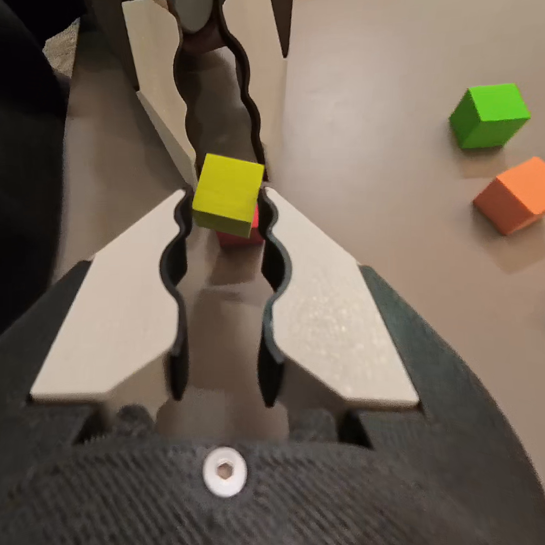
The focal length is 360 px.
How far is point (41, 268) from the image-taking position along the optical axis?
0.20 metres

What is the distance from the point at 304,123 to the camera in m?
0.24

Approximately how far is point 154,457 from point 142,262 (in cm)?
4.9

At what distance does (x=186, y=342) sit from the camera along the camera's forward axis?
7.9cm

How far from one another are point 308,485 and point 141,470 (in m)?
0.02

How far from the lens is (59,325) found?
0.239 ft

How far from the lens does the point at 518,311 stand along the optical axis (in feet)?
0.66

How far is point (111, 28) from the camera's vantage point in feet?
0.49

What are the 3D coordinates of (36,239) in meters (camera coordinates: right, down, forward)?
(-0.137, -0.019, 0.191)

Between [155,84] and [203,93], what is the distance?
90 mm

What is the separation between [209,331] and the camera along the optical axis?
196 millimetres

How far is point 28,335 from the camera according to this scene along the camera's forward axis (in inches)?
2.77

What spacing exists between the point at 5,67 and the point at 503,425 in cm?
26.7

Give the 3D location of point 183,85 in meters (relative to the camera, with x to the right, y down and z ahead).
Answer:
(-0.067, -0.141, 0.247)

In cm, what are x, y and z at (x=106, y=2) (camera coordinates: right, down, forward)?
(-7.8, -12.7, 14.5)

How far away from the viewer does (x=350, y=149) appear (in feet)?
0.75
